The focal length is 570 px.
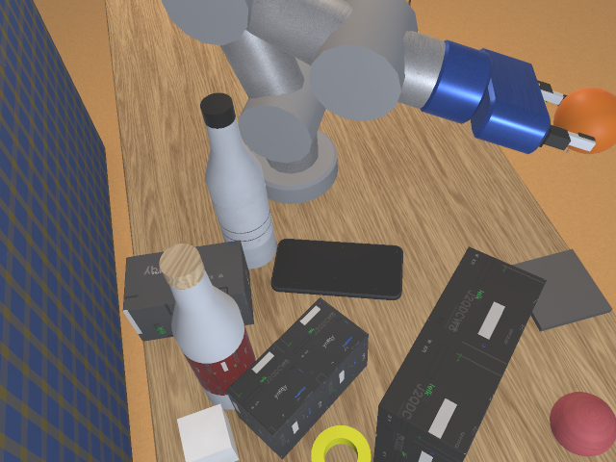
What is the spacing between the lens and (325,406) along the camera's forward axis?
0.57 meters

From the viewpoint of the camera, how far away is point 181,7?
554 mm

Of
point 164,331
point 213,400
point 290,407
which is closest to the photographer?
point 290,407

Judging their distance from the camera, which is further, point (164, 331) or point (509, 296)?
point (164, 331)

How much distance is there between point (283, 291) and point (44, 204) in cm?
61.1

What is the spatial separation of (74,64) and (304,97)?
164.1cm

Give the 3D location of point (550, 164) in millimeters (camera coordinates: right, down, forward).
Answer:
(670, -185, 1588)

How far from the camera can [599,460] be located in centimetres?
53.6

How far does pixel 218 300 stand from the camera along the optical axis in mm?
468

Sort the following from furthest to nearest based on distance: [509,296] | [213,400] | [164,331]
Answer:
[164,331], [213,400], [509,296]

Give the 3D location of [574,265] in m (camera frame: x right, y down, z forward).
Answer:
(0.304, 0.039, 0.656)

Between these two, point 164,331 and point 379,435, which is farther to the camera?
point 164,331

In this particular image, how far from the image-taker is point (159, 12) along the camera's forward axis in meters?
1.04

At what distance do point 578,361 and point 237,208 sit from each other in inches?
15.31

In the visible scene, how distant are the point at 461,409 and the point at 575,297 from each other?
1.068ft

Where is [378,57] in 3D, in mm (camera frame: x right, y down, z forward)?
(63, -155, 513)

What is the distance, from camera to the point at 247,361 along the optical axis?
0.54 m

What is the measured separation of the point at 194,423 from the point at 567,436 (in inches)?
13.35

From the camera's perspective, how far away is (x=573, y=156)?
1.60 meters

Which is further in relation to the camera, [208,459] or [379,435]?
[208,459]

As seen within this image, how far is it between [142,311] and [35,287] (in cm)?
40.8

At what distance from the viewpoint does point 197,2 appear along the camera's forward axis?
544 mm

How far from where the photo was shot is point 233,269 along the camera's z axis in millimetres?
607
